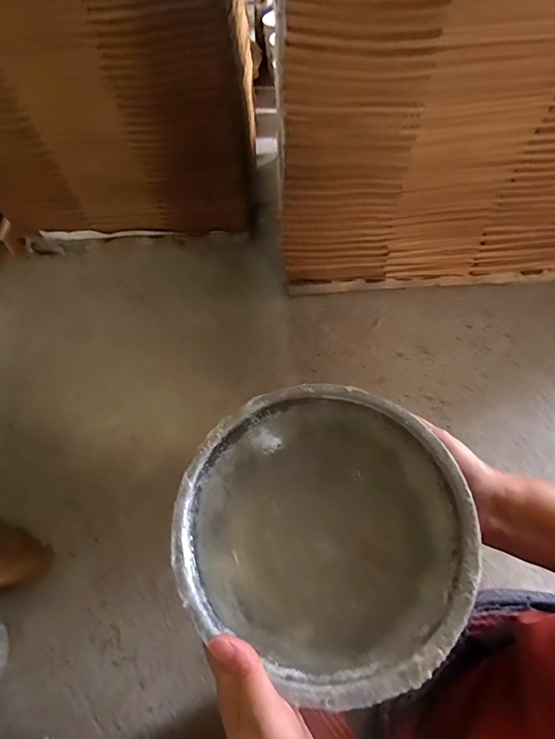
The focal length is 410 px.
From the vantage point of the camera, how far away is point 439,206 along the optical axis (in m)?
1.436

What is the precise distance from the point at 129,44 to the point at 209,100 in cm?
32.7

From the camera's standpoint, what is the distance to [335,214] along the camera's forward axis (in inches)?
57.00

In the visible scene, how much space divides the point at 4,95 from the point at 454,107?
156.5 centimetres

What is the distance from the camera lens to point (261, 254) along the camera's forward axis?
2028 millimetres

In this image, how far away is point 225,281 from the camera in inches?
81.34

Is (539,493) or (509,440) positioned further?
(509,440)

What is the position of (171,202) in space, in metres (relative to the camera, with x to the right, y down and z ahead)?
(-0.482, -0.761, 1.852)

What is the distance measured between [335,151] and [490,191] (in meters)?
0.553

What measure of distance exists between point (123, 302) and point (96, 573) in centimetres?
121.6

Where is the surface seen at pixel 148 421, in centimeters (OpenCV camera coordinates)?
(-48.2, 19.5, 152.8)

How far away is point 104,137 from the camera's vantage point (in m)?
1.646

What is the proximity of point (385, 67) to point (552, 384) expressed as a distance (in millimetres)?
1246

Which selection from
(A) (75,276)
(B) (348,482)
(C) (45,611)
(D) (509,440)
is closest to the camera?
(B) (348,482)

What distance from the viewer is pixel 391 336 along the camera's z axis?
5.492 feet

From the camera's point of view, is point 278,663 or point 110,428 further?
point 110,428

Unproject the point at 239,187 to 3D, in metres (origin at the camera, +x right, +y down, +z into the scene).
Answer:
(-0.180, -0.863, 1.926)

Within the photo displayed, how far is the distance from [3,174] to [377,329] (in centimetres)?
171.5

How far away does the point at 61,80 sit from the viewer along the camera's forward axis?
1466 millimetres

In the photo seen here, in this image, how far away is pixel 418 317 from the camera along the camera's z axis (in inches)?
67.81

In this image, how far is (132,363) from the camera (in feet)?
5.901

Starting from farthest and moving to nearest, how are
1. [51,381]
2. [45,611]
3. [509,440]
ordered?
[51,381] > [509,440] > [45,611]
